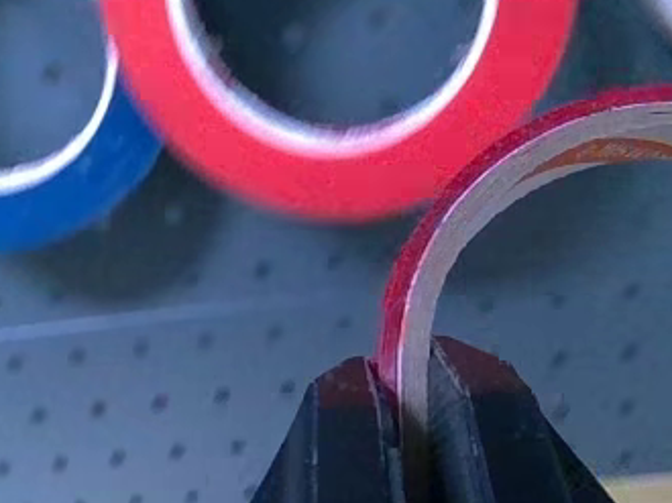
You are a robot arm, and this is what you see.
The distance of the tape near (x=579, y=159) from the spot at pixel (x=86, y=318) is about 22 cm.
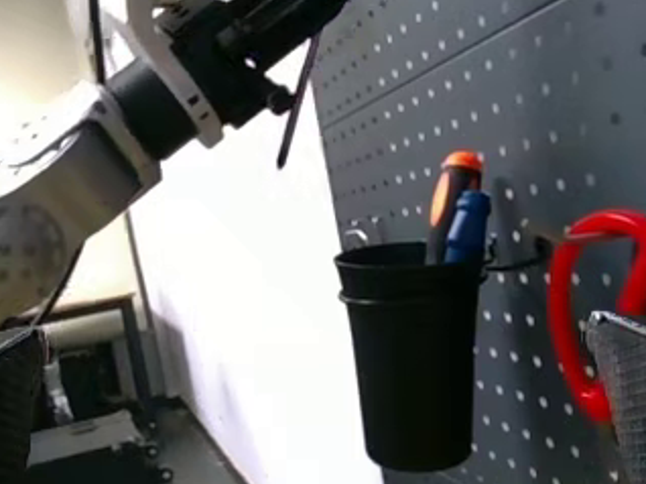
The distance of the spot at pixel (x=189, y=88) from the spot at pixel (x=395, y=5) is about 24 cm.
